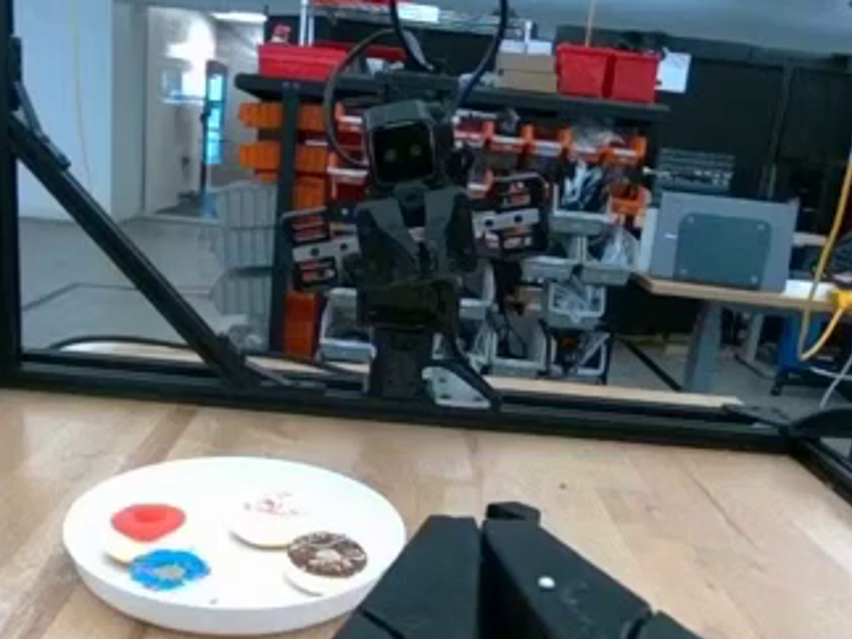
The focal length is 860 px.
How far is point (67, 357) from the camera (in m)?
0.804
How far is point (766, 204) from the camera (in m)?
2.175
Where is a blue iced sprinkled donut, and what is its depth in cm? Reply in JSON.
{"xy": [167, 569], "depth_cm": 44.7}
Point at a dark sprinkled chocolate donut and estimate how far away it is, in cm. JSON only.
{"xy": [325, 555], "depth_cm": 47.7}
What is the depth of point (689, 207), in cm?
220.0
